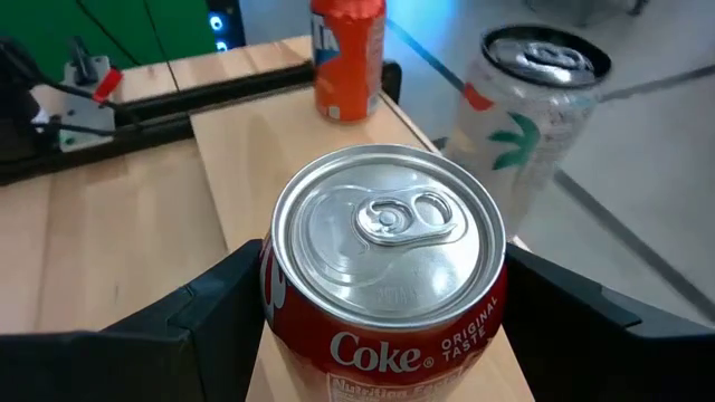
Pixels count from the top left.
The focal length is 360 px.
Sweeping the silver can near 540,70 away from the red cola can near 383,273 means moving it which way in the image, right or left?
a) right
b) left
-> a
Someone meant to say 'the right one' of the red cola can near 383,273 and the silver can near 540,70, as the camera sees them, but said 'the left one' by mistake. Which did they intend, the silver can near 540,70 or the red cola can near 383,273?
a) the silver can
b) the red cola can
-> a
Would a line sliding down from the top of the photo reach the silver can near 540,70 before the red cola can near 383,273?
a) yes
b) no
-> a
